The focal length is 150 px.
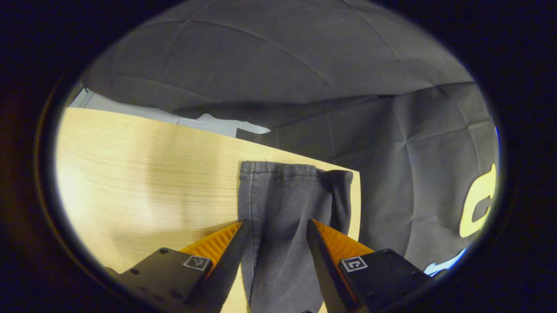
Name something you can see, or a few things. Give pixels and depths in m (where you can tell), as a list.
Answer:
- cuffs (296, 172): 0.148 m
- wooden table (147, 178)

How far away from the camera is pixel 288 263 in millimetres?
134

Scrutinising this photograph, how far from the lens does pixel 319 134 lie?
924 mm

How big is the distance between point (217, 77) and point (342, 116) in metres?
0.730

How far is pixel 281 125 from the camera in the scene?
46.15 inches

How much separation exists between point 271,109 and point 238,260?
3.083 ft

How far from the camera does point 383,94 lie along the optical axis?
62.1cm

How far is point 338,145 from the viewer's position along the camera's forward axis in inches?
31.64

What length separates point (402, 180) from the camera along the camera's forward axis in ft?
1.521

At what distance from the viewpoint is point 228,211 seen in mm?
128

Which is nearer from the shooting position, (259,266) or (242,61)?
(259,266)

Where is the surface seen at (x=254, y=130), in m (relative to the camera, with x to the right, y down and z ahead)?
(-0.218, -0.271, 1.327)

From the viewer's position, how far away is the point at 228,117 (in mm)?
1057

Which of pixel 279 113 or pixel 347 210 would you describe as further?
pixel 279 113

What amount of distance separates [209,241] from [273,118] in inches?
42.13

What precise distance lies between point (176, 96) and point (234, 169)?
78.3 cm

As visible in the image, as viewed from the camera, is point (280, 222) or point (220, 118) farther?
point (220, 118)

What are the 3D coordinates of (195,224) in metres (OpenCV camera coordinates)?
(-0.073, 0.068, 0.104)
